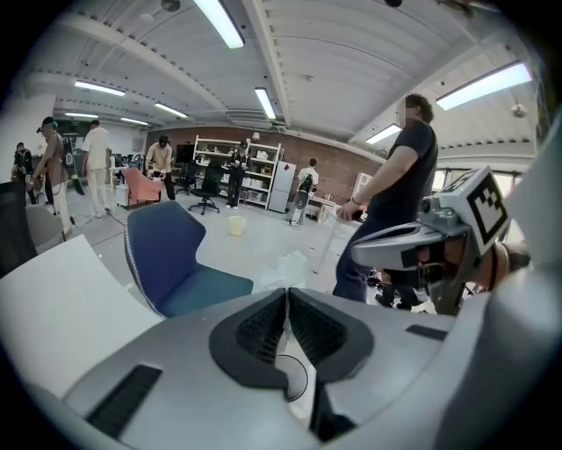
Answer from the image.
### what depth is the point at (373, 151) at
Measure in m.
About 3.514 metres from the camera.

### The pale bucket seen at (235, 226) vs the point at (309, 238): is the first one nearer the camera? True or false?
True.

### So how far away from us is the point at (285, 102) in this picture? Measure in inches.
Roughly 92.0 inches.

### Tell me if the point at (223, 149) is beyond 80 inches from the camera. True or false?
True.

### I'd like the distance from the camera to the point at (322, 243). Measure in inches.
About 100.6 inches from the camera.

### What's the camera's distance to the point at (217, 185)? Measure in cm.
Close to 265.2 centimetres.

